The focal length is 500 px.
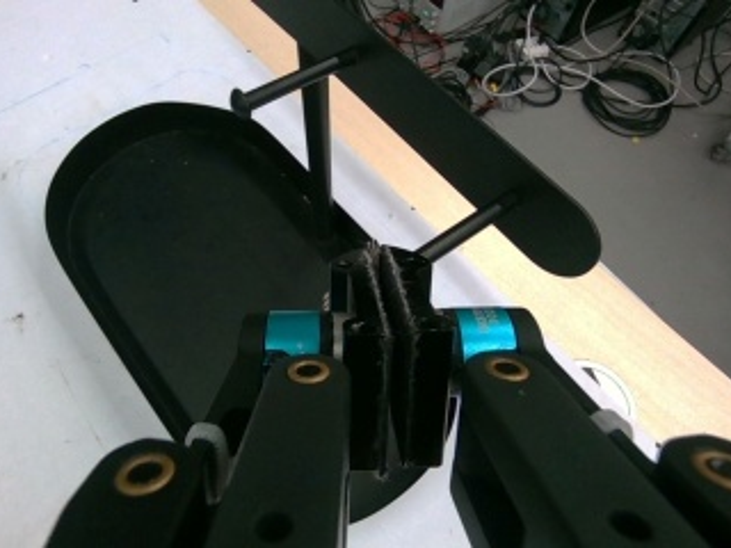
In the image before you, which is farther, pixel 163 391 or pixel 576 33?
pixel 576 33

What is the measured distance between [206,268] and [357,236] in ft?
0.32

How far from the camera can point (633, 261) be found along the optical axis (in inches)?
47.24

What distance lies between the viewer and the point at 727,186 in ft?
4.32

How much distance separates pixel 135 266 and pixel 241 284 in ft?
0.23

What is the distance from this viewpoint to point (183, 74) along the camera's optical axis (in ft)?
1.26

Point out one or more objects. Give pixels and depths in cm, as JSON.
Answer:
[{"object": "crossbar", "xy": [446, 131], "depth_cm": 14.0}]

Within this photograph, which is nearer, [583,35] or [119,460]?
[119,460]

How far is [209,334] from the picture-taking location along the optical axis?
29.3 centimetres

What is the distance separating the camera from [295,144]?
361 millimetres

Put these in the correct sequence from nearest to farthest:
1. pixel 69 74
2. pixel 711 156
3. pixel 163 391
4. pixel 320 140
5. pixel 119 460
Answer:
1. pixel 119 460
2. pixel 320 140
3. pixel 163 391
4. pixel 69 74
5. pixel 711 156

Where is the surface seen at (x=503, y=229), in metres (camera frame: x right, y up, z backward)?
(0.038, 0.012, -0.140)

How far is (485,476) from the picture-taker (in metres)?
0.07

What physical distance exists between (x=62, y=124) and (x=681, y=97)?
157.9 cm

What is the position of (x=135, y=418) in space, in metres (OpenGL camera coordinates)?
(-0.129, -0.082, -0.268)

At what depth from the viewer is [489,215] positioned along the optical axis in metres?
0.13

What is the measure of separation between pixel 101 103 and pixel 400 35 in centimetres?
120.6

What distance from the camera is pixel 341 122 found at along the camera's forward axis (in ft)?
1.25
